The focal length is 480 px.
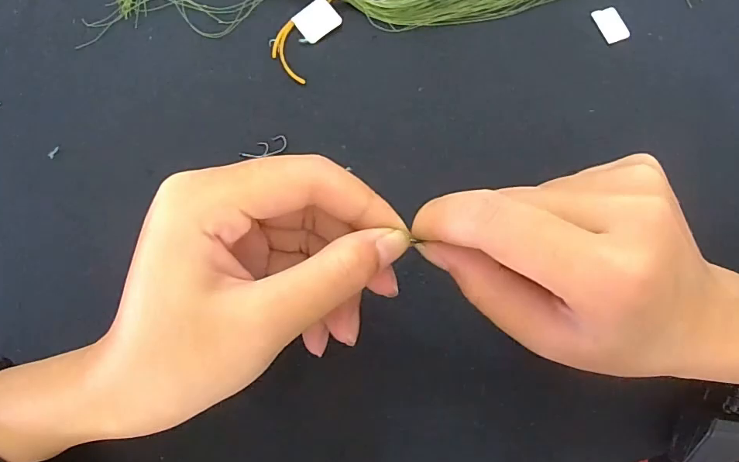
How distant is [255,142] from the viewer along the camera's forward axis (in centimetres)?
21.0

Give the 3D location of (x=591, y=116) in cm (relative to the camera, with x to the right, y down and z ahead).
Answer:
(11.1, -5.5, 21.6)

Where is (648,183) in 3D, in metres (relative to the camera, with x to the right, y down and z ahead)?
(0.081, -0.011, 0.121)

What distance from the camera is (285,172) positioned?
0.133 meters

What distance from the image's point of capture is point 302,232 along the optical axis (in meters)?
0.160

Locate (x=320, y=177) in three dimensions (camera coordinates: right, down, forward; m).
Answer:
(-0.014, -0.016, 0.139)

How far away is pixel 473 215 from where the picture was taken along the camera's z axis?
12.7 cm

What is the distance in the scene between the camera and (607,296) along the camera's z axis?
109mm

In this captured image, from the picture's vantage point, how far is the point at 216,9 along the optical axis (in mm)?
219

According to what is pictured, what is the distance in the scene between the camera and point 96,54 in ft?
0.703

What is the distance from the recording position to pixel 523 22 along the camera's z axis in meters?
0.223

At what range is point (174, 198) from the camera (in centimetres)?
12.4
